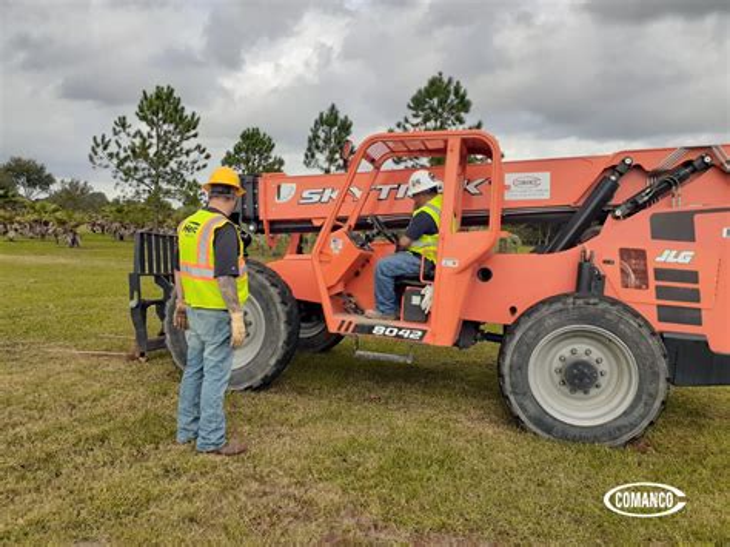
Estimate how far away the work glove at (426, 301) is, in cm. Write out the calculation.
Opposite edges: (428, 284), (426, 314)
Real size ≈ 26.3 cm
Size in the image = √((428 − 426)² + (314 − 284)²) = 30 px
Focal length ≈ 640 px
Depth = focal length × real size / size in the image = 640 × 26.3 / 30 = 561.1 cm
